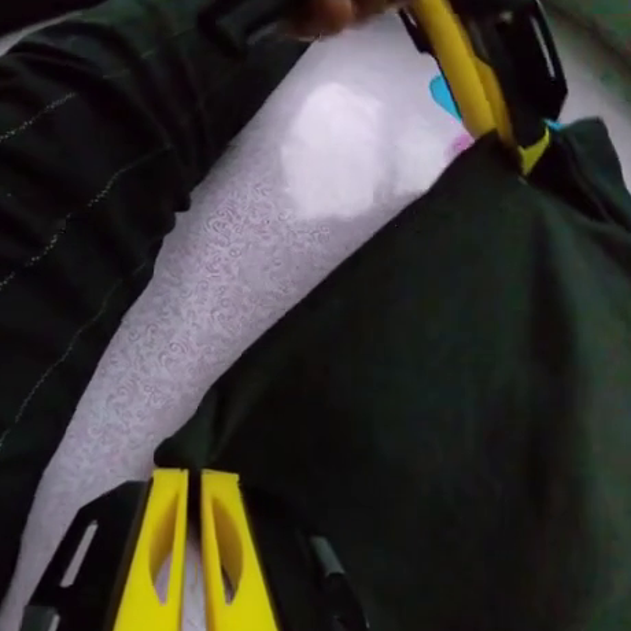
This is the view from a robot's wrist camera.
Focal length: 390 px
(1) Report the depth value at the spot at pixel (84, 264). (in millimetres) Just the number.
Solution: 163
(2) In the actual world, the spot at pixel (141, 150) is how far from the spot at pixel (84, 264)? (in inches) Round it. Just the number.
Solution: 3
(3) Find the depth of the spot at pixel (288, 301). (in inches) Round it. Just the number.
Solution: 10
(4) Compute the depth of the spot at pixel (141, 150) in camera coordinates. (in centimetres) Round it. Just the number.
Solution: 18
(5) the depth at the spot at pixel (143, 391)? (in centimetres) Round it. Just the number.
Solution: 22
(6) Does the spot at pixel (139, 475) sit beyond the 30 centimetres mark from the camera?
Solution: no
